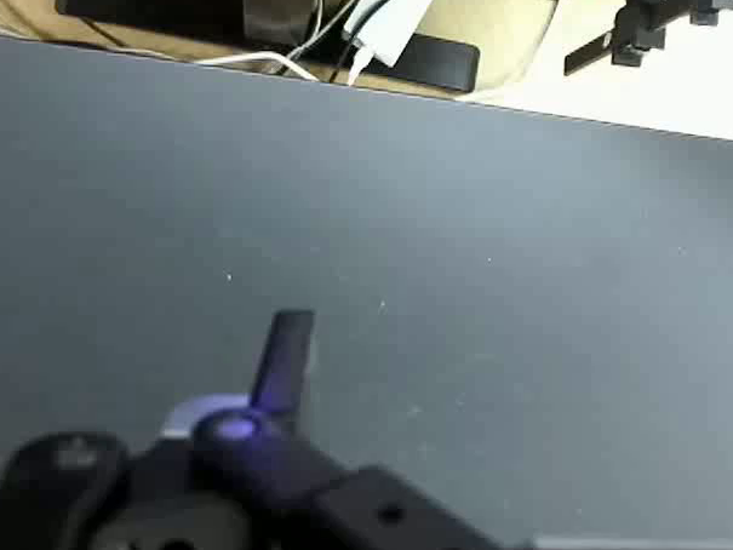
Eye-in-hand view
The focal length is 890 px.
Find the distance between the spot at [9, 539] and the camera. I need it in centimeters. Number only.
9.5
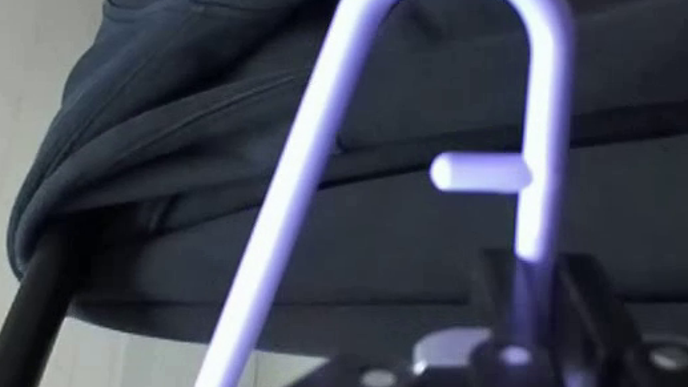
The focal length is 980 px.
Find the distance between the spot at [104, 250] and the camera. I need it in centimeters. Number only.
44.1
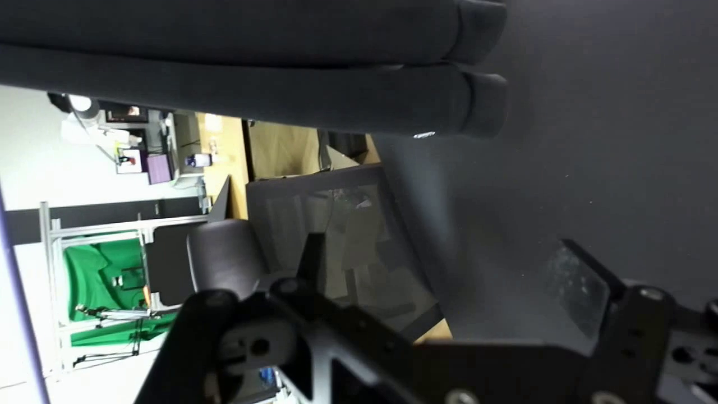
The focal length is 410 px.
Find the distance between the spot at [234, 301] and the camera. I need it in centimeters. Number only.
10.8
